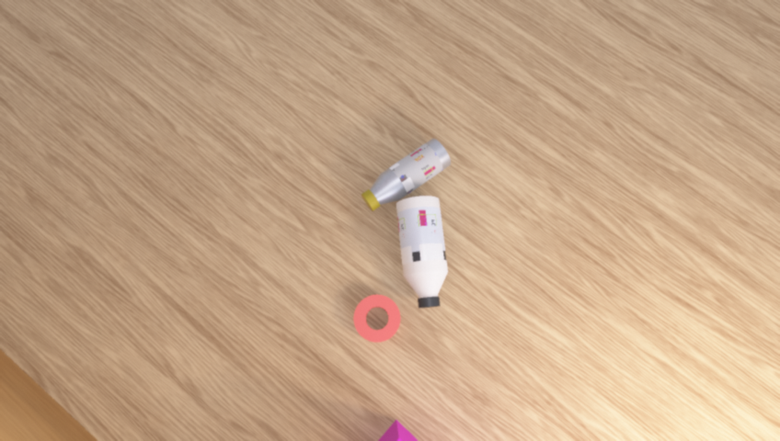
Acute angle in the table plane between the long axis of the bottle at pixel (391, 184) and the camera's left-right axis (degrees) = 36
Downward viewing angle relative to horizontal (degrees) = 77
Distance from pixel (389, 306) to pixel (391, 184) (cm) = 17.0
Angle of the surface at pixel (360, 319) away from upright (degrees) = 89
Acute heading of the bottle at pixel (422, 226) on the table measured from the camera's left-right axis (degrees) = 85
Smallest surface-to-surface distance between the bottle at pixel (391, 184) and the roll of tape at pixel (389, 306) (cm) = 11.9
